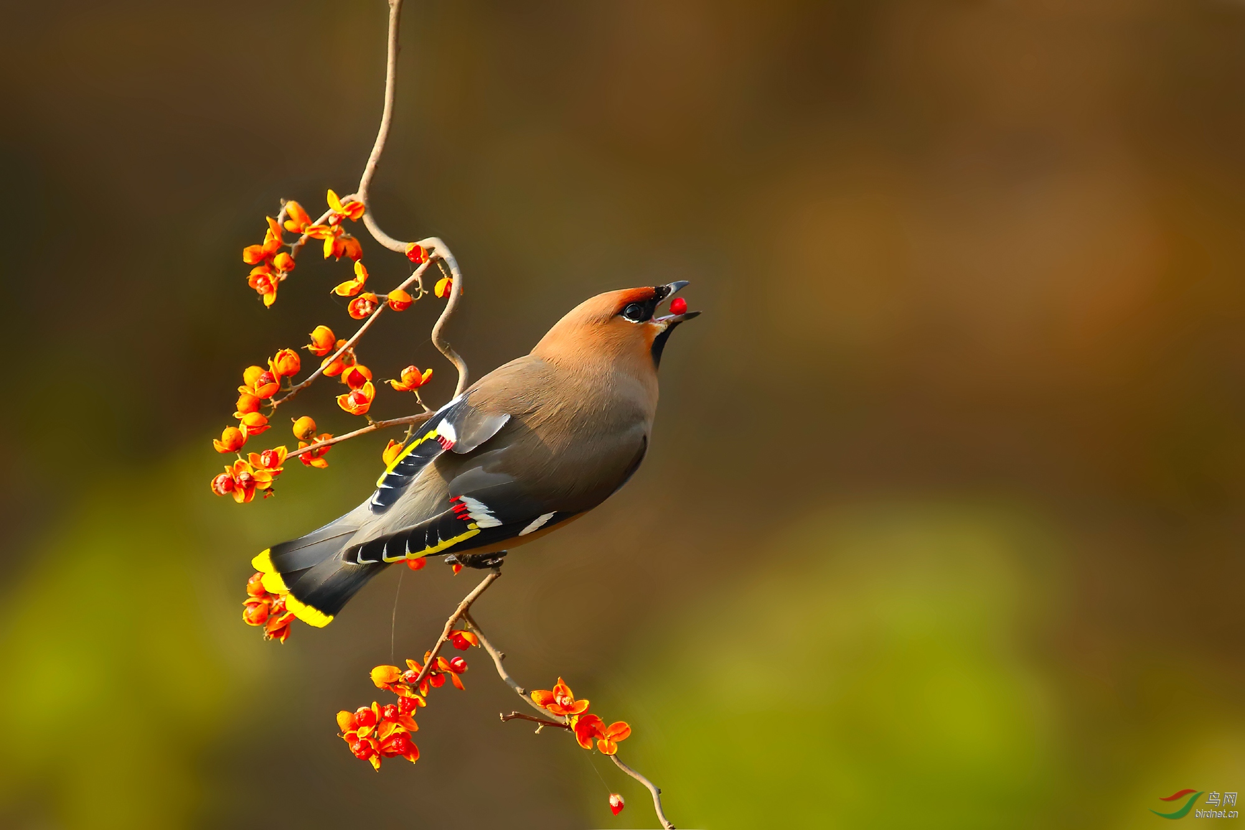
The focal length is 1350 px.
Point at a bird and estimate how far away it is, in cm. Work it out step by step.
Position in the image: (498, 455)
Edge pixels: (289, 608), (696, 313)
Apparent size = sqrt((696 - 289)^2 + (608 - 313)^2) = 503 px
Real size ≈ 17.5 cm
Depth = focal length * real size / apparent size = 1350 * 17.5 / 503 = 47.0 cm
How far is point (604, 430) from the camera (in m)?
0.477
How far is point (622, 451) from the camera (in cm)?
48.0
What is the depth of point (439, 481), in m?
0.464
